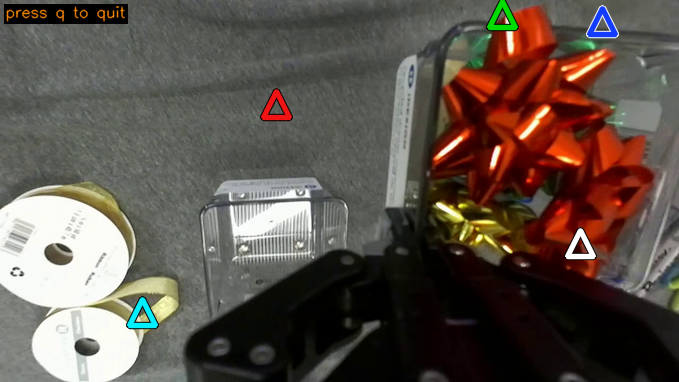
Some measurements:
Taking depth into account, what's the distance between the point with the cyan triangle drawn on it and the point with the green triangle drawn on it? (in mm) 402 mm
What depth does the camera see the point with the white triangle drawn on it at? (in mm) 144 mm
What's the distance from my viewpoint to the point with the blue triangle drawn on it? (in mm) 330 mm
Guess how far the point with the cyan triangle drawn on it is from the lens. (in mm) 357 mm
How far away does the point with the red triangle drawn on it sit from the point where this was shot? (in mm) 309 mm
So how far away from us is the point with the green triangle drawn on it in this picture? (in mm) 309 mm
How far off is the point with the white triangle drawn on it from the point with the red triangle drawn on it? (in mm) 234 mm
